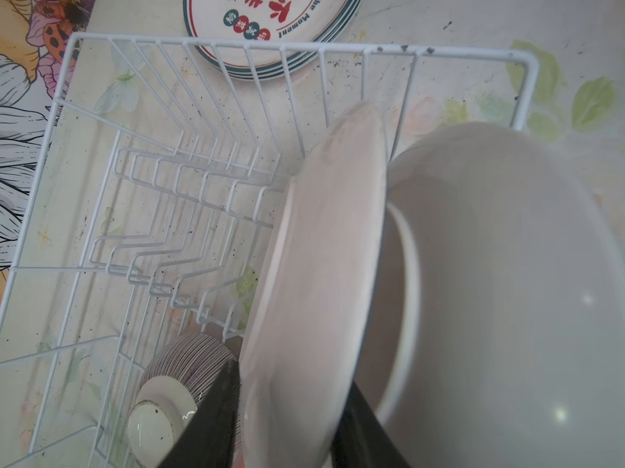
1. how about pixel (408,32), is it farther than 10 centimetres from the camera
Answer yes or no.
Yes.
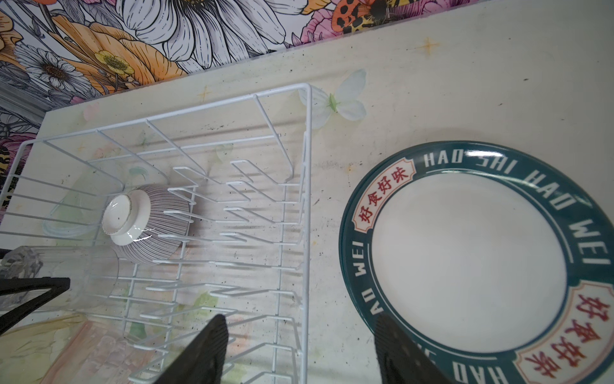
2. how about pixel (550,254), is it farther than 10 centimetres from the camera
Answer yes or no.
Yes.
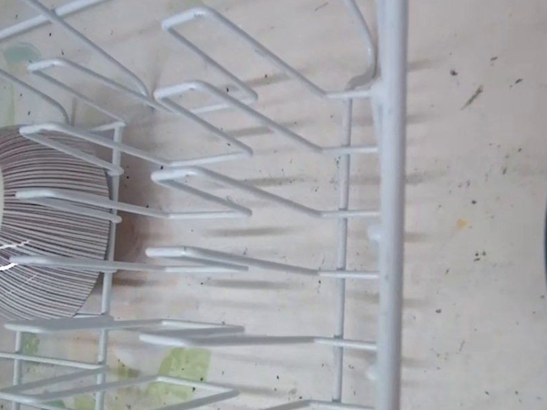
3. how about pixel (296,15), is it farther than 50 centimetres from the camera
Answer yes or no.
No.
